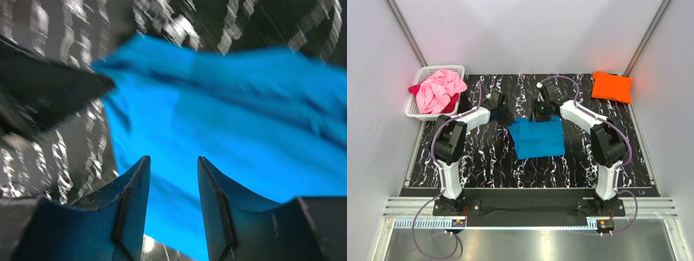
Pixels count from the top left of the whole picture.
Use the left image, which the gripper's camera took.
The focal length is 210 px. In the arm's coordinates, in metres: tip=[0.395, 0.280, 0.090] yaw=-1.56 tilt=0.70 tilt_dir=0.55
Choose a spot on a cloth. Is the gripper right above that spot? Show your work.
Cloth: pixel (243, 120)
Where the gripper would land: (194, 140)
Offset right in the image ≈ 0.041 m
Offset up in the image ≈ 0.022 m
Image right, in the arm's axes = (cos(yaw), sin(yaw)) = (cos(-1.56), sin(-1.56)) = (0.011, -1.000)
Image up, in the arm's axes = (-sin(yaw), cos(yaw)) = (1.000, 0.011)
Move = offset right × image right + offset up × image up = 0.041 × (0.011, -1.000) + 0.022 × (1.000, 0.011) = (0.022, -0.041) m
Target = tip + move = (0.395, 0.280) + (0.022, -0.041) = (0.417, 0.239) m
Distance to move = √(0.022² + (-0.041)²) = 0.047 m
Lined up (within 0.02 m)? 0.047 ≥ 0.02, so no
